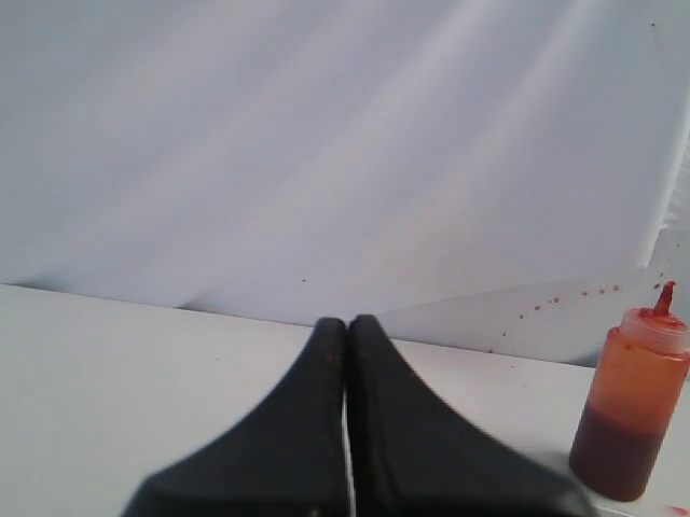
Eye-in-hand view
Q1. What's the z-distance of the spot at (x=490, y=68) from the camera?
A1. Approx. 65.6 cm.

Q2. Hey, which is nearer the camera, the spot at (x=610, y=348) or the spot at (x=497, y=25)?
A2. The spot at (x=610, y=348).

Q3. Find the depth of the spot at (x=339, y=73).
A3. Approx. 64.6 cm.

Q4. What is the depth value of the spot at (x=202, y=352)?
A4. Approx. 63.0 cm.

Q5. Camera-to-spot at (x=578, y=268) range?
A5. Approx. 73.7 cm.

Q6. What's the range from the camera to the spot at (x=232, y=67)?
A6. Approx. 64.1 cm.

Q7. Using depth, how far is the spot at (x=232, y=67) from the spot at (x=610, y=348)?
A7. Approx. 51.2 cm.

